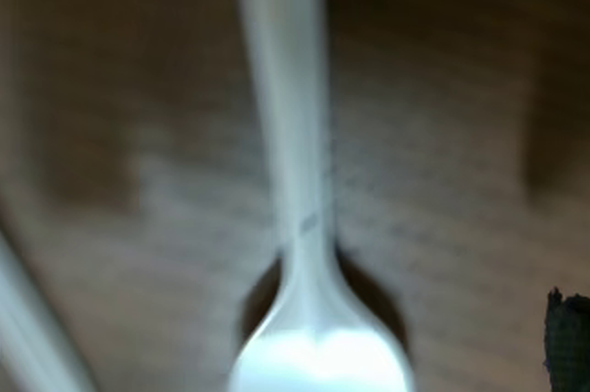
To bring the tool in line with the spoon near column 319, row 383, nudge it right.
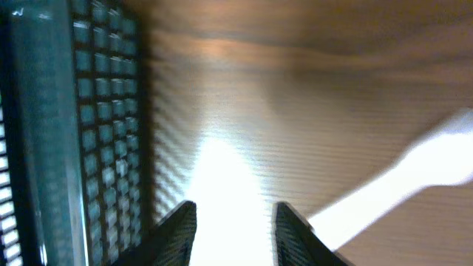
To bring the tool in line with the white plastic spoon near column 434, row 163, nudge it right.
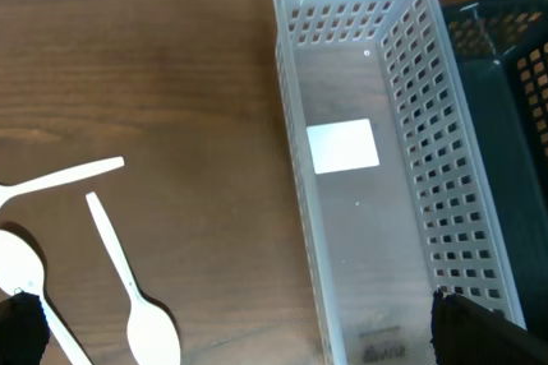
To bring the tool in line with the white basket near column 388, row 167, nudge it right.
